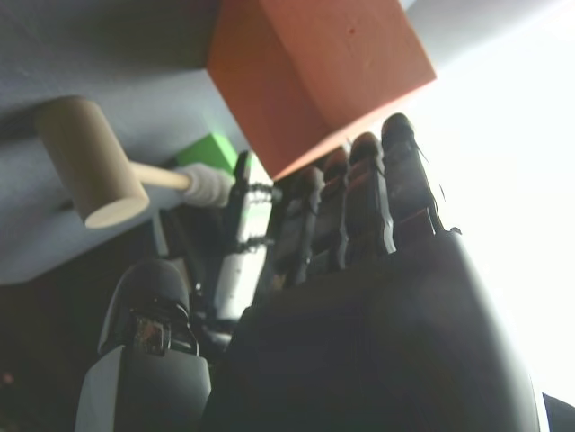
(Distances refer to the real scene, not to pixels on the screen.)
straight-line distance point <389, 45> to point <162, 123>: 8.4 in
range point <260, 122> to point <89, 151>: 4.3 in
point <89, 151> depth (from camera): 6.8 in
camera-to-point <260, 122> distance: 8.5 in
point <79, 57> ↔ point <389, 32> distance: 6.9 in
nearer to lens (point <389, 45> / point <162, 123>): point <389, 45>
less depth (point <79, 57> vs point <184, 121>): point <79, 57>
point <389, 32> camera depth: 7.1 in
